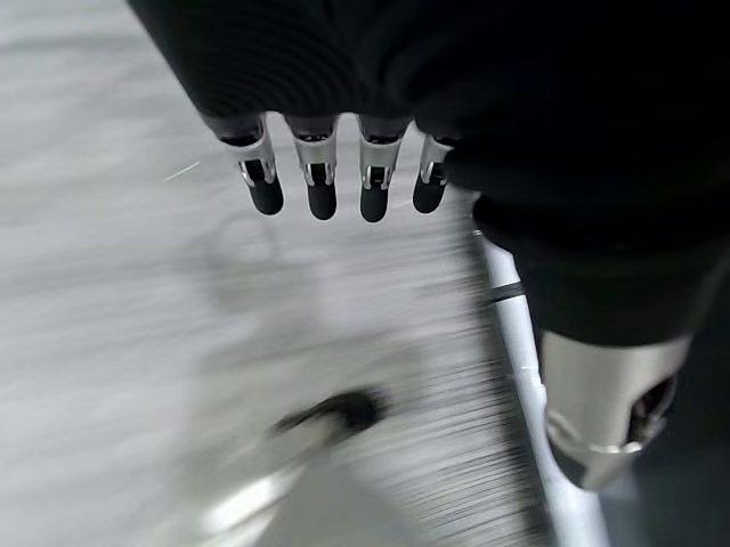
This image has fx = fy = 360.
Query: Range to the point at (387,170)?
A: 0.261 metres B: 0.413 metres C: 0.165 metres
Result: C
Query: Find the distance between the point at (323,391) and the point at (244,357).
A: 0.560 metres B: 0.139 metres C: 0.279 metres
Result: B
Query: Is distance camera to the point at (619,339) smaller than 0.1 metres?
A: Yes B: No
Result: A
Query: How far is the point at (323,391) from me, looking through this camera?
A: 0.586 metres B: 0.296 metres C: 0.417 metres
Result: A
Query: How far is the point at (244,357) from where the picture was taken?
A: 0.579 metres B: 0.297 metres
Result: A
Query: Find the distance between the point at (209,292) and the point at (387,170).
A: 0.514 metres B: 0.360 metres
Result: A
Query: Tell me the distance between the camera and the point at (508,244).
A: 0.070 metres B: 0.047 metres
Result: A
